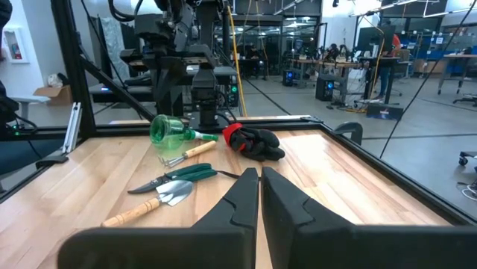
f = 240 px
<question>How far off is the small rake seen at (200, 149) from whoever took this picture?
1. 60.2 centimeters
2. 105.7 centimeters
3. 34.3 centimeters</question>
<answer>1.</answer>
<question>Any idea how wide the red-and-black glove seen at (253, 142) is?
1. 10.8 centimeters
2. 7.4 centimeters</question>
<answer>2.</answer>
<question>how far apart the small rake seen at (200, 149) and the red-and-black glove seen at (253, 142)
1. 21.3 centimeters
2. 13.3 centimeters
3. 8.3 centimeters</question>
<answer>2.</answer>
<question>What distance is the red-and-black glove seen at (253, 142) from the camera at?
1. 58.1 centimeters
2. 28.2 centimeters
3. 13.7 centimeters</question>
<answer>1.</answer>
